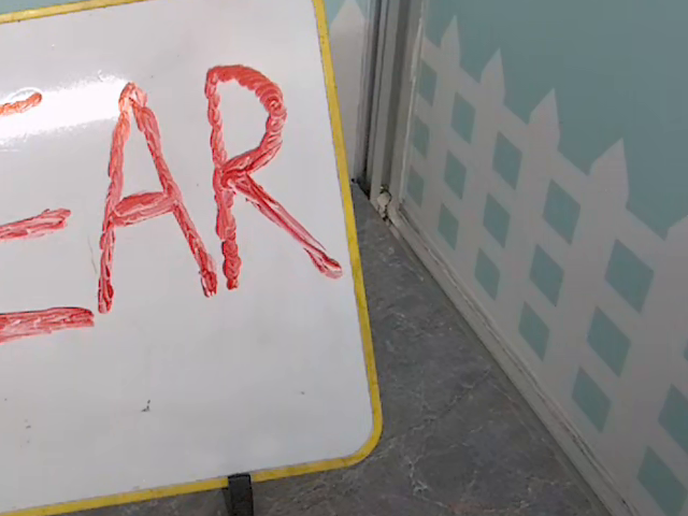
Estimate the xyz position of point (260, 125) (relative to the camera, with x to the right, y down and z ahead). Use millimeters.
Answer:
(-50, -75, 446)

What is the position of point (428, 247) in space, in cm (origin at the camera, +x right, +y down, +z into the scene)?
(6.7, -1.1, 75.1)

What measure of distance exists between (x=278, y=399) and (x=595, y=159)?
0.774ft

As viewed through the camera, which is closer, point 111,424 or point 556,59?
point 111,424

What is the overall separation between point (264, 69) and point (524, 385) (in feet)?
1.035

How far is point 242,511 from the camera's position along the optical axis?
451 mm

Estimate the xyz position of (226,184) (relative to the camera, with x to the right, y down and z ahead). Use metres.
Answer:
(-0.070, -0.041, 0.441)

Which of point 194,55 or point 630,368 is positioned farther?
point 630,368

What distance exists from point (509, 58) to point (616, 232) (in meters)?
0.136

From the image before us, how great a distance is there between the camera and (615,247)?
0.525m

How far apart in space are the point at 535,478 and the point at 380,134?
333mm

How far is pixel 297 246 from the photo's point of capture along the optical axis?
18.08 inches

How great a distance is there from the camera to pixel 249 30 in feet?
1.439

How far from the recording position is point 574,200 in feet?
1.799

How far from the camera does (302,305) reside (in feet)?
1.519

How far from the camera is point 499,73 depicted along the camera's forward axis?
592mm

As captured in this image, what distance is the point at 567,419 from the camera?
0.615 m

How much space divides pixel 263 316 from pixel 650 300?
0.707 ft

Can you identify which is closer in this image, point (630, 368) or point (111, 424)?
point (111, 424)

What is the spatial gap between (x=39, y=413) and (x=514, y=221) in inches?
14.82

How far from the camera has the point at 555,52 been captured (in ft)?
1.752
